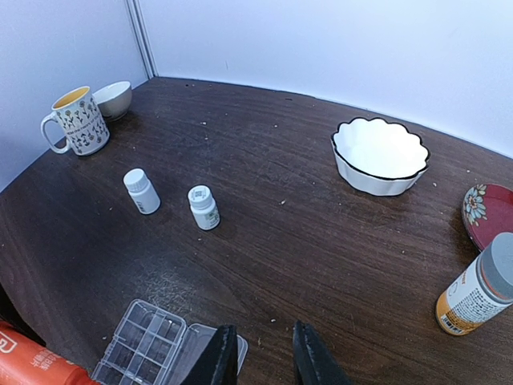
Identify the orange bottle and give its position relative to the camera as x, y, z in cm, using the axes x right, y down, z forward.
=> (-14.3, 12.3, 12.0)
